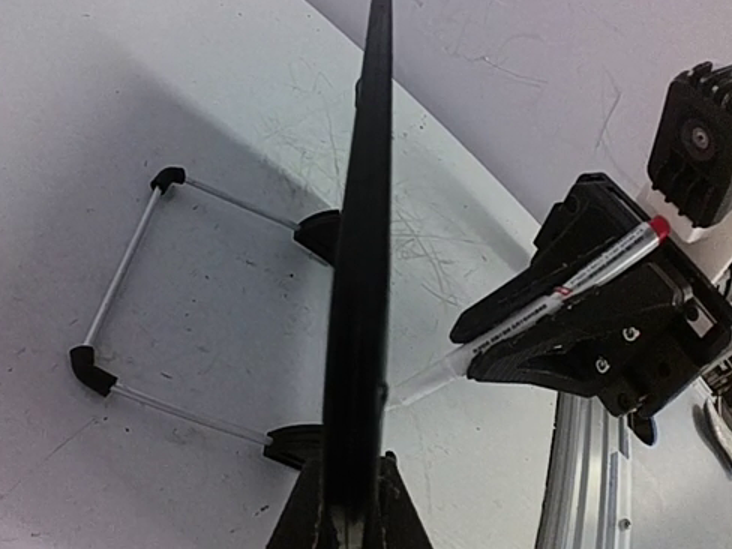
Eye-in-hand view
Check: the marker seen at (644, 239) lies to the left of the end effector?
No
Is the marker seen at (644, 239) beyond where the jaws end up after a 40 millimeters advance along their pointing direction?
Yes
